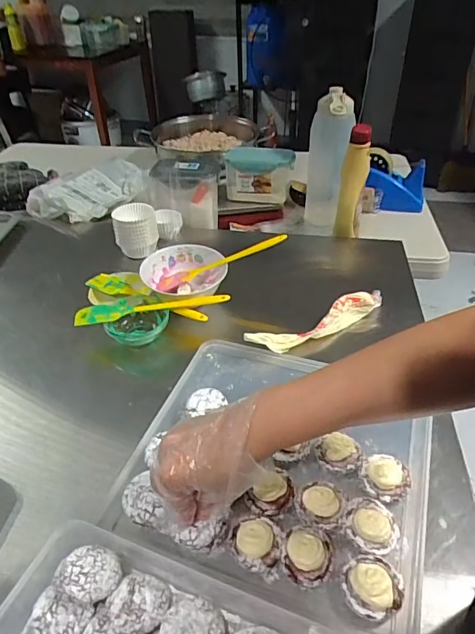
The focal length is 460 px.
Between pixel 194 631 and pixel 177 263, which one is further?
pixel 177 263

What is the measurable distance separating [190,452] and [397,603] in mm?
206

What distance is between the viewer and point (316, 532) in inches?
16.33

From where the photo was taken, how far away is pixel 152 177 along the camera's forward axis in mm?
869

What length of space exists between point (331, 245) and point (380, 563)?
61.5 cm

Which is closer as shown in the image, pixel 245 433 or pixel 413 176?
pixel 245 433

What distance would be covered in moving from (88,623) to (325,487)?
231 mm

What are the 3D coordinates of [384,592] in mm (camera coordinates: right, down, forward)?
(117, 218, 367)

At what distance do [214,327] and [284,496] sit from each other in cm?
33.7

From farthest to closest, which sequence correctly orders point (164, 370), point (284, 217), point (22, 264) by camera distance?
point (284, 217), point (22, 264), point (164, 370)

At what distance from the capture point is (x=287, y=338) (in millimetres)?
622

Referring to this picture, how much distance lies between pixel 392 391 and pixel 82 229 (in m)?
0.761

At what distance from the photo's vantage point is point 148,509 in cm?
42.5

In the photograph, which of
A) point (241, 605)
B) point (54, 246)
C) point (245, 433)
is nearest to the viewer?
point (245, 433)

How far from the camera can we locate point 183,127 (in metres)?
1.378

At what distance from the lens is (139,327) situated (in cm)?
66.7

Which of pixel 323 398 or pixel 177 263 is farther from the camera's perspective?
pixel 177 263

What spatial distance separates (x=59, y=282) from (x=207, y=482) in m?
0.512

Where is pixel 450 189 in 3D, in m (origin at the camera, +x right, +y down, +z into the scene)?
(1.197, -0.715, 2.594)

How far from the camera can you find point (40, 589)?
387mm

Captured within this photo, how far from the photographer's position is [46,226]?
0.958 metres

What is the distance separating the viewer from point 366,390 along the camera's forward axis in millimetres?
345

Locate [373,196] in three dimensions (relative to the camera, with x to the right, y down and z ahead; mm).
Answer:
(295, -262, 1001)
